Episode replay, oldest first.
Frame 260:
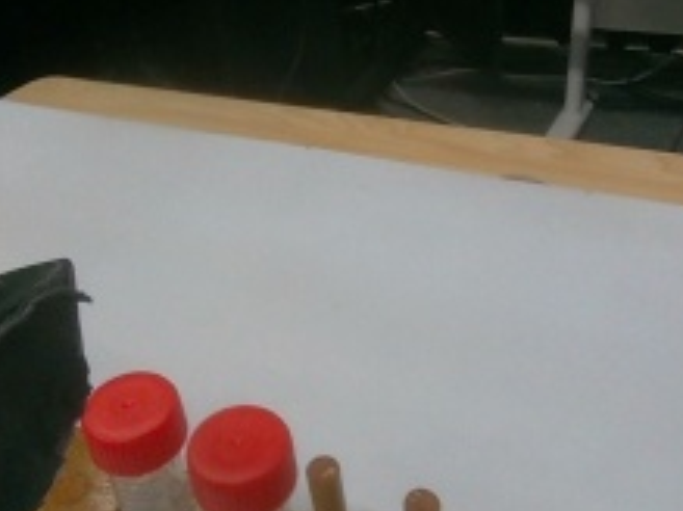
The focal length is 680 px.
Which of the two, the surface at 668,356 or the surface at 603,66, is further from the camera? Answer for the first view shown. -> surface at 603,66
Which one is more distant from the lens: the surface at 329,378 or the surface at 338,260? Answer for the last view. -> surface at 338,260
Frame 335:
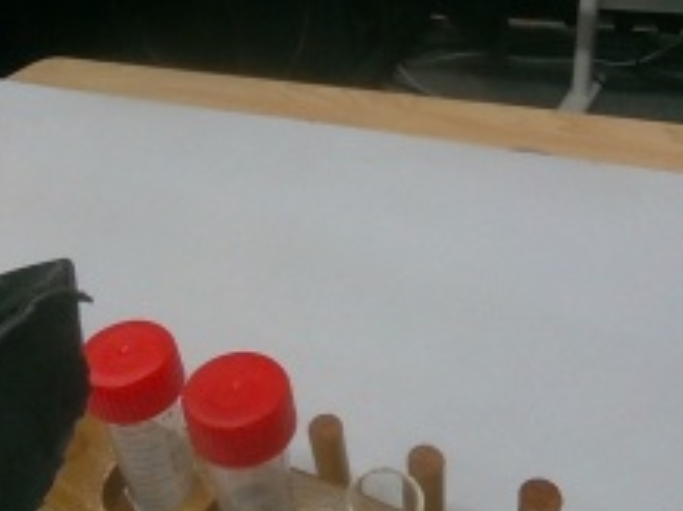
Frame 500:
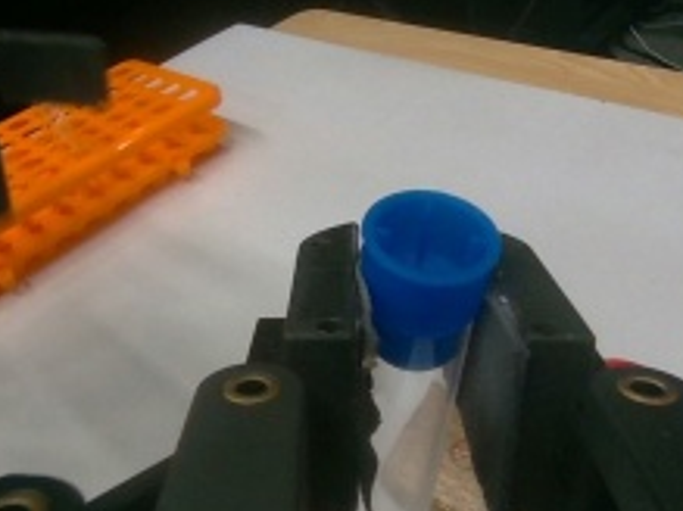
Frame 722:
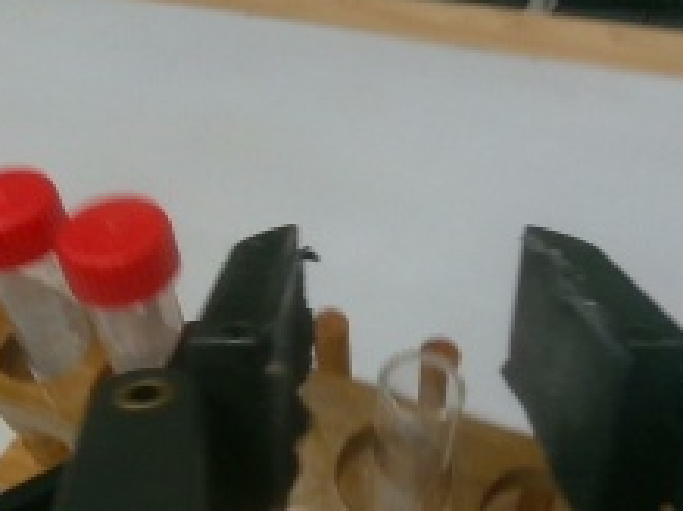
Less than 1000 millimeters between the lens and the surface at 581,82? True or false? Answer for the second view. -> False
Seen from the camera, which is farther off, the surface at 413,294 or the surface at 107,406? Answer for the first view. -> surface at 413,294
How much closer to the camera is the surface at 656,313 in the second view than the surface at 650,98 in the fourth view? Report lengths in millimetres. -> 59
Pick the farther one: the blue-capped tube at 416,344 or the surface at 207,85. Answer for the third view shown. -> surface at 207,85
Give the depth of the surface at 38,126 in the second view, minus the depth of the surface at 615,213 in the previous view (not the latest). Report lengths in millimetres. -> 179
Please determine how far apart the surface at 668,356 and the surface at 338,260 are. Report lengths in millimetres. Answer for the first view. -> 177
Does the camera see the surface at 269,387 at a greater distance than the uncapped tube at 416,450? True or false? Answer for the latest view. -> False
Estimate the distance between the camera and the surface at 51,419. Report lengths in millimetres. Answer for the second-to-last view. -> 327
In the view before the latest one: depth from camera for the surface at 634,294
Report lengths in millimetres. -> 323
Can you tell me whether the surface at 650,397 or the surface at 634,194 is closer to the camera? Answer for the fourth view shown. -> surface at 650,397
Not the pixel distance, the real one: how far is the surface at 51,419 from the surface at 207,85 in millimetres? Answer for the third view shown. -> 257
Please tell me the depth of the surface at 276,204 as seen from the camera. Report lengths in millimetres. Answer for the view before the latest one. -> 436
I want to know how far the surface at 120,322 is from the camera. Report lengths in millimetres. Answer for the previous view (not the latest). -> 374
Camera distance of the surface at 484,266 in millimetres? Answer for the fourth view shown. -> 288
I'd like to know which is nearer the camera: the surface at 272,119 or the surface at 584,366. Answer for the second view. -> surface at 584,366
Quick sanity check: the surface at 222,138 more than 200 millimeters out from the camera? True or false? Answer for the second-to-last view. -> True
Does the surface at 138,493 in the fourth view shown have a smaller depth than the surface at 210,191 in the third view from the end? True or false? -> True
